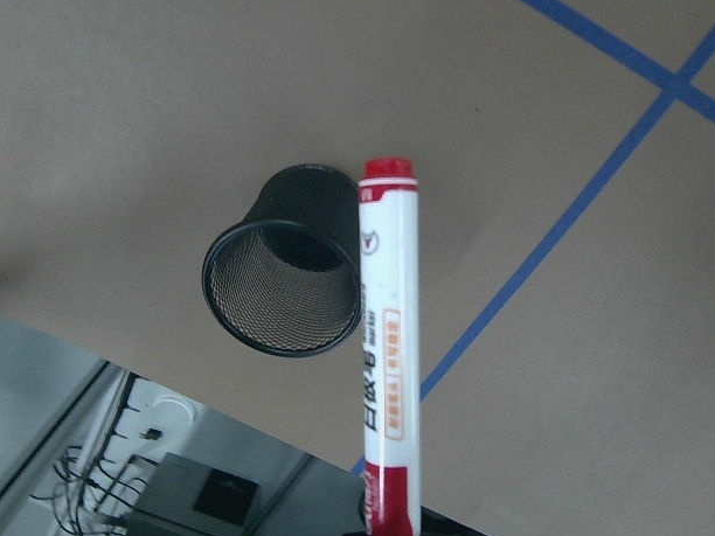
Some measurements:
[INFO] the surface at column 335, row 444 z distance from camera: 0.499 meters
[INFO] front-most of the surface at column 562, row 523, the surface at column 13, row 63: the surface at column 13, row 63
[INFO] the surface at column 498, row 41 camera distance: 0.319 meters
[INFO] the surface at column 535, row 160 z distance from camera: 0.351 meters
[INFO] viewer distance to the surface at column 229, row 202: 0.389 meters
[INFO] the surface at column 480, row 460 camera range: 0.487 meters
